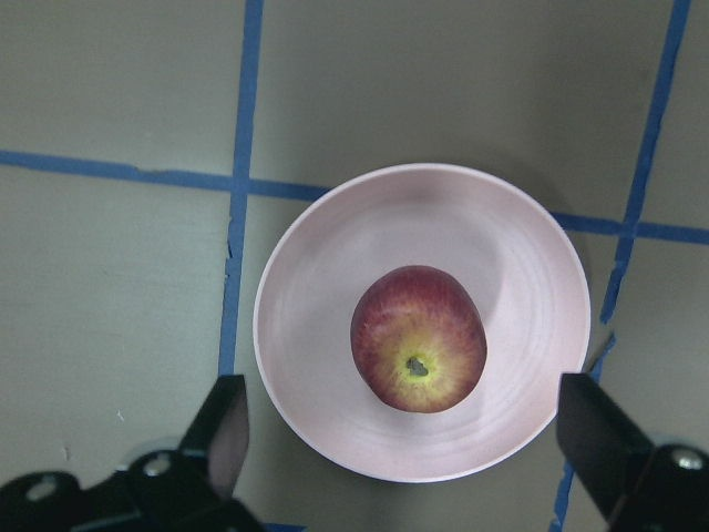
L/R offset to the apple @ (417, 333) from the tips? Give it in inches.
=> right: 0.5 inches
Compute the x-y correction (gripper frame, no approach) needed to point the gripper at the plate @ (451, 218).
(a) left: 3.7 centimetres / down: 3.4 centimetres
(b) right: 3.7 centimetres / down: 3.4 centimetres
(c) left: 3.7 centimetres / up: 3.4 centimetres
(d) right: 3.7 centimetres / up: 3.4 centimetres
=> d
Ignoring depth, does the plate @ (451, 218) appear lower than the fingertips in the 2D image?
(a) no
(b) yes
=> a
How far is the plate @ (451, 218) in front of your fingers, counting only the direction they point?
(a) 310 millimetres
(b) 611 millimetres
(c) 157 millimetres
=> c
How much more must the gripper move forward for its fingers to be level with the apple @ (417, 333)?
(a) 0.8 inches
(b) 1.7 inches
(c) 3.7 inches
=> c
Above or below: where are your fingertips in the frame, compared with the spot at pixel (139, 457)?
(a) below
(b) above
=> b
